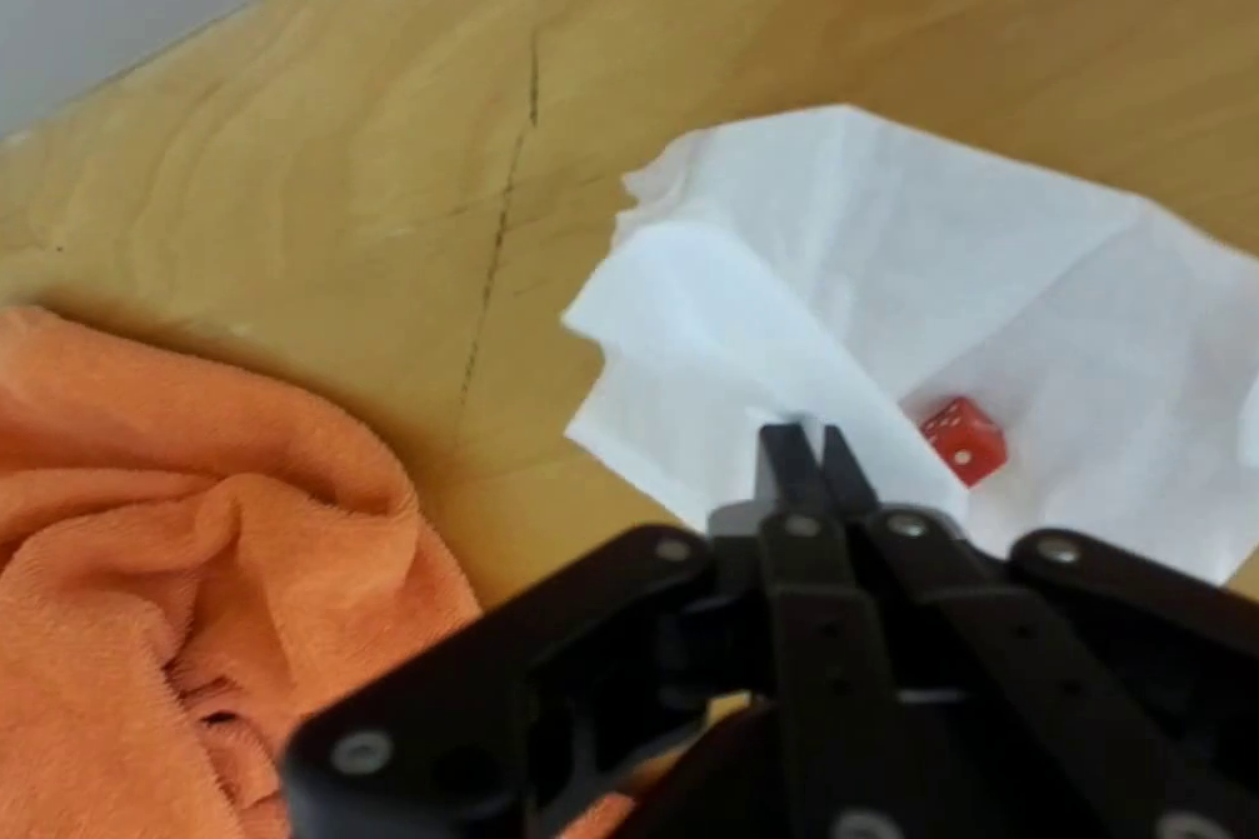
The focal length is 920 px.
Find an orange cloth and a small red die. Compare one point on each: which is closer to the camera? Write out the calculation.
Orange cloth: pixel (171, 547), depth ~ 27.6 cm
Small red die: pixel (960, 430), depth ~ 22.1 cm
Depths: 22.1 < 27.6
Closer: small red die
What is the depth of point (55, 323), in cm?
28.4
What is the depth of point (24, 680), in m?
0.25
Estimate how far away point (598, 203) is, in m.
0.23
